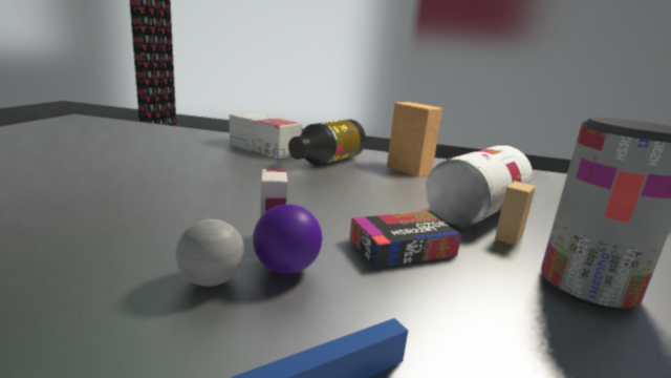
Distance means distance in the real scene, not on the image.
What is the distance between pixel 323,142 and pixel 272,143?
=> 8.5 centimetres.
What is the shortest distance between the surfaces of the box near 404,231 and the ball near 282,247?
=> 4.0 centimetres.
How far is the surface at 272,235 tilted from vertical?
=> 27 deg.
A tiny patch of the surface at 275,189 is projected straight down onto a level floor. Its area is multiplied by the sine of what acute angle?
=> 0 deg.
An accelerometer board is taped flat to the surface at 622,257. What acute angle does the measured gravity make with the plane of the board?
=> 0 deg.
